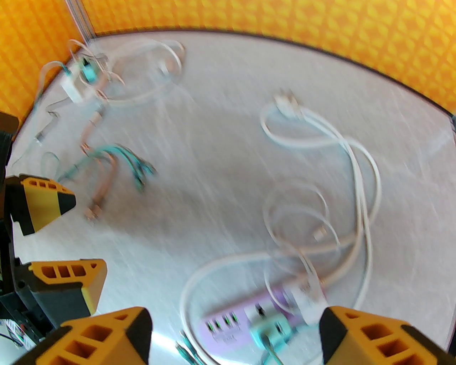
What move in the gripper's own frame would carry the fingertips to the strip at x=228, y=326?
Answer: left 0.5cm, then down 16.6cm, then forward 9.5cm
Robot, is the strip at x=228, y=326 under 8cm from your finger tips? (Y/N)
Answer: N
